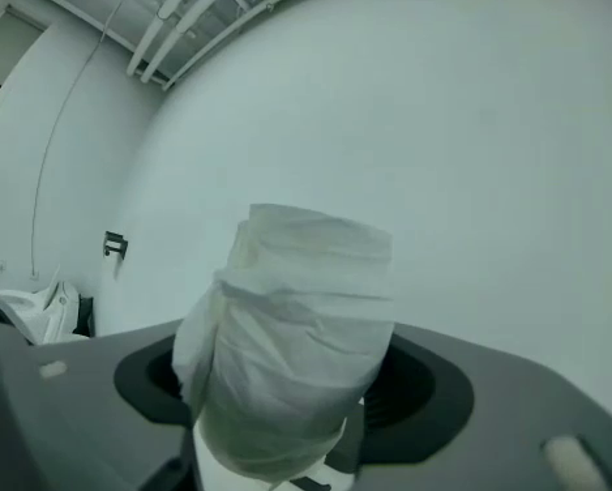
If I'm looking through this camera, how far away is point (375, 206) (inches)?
Roughly 9.5 inches

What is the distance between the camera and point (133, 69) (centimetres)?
Roughly 107.0 centimetres

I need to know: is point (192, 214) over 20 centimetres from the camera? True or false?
True

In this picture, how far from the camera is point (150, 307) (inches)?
Roughly 19.0 inches

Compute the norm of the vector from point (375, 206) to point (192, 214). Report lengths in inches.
Roughly 17.4 inches

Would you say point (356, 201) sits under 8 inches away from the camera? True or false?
False

